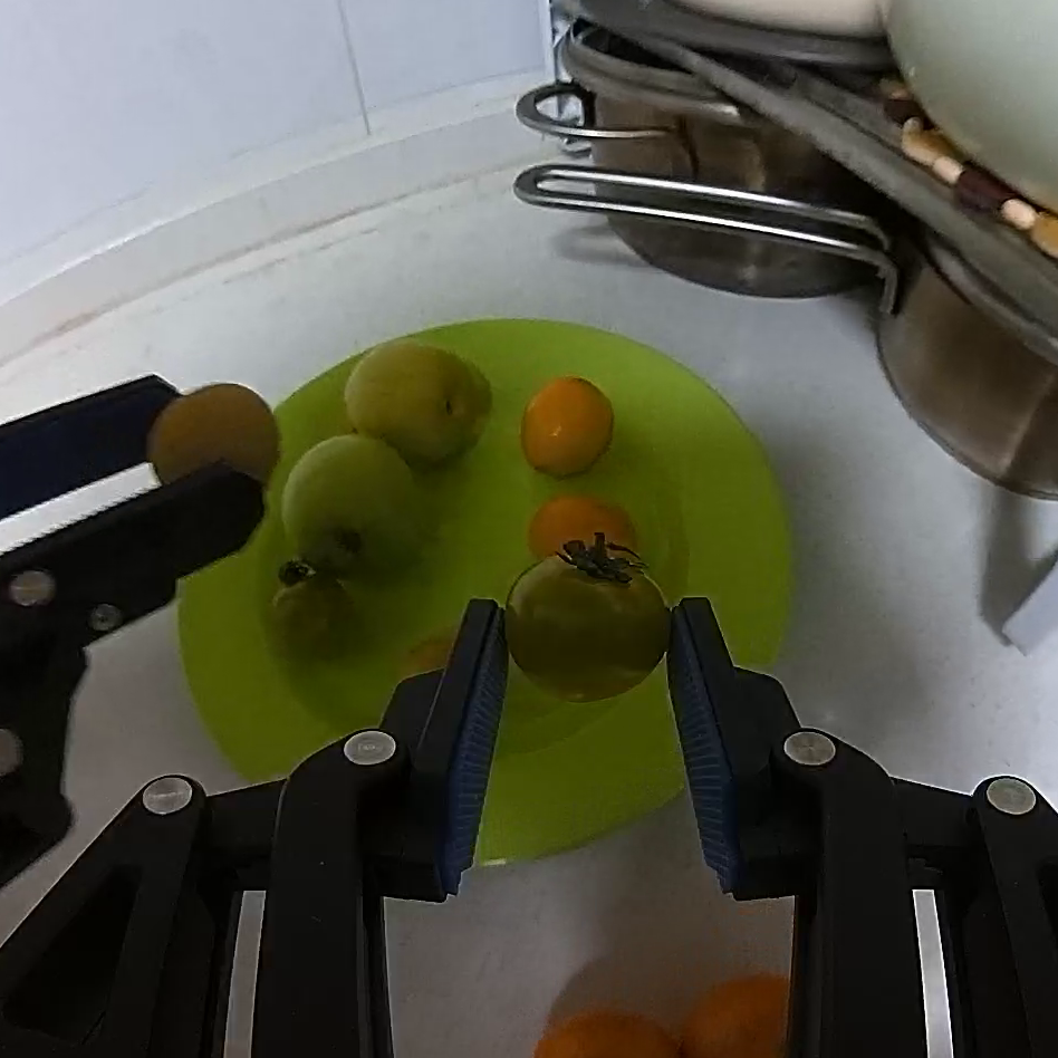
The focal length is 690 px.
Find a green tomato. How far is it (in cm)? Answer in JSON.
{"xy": [586, 630], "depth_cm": 11.0}
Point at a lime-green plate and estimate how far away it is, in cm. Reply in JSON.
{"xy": [574, 770], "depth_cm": 18.1}
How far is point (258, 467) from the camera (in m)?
0.121
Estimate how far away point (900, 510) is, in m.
0.247
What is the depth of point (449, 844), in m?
0.068
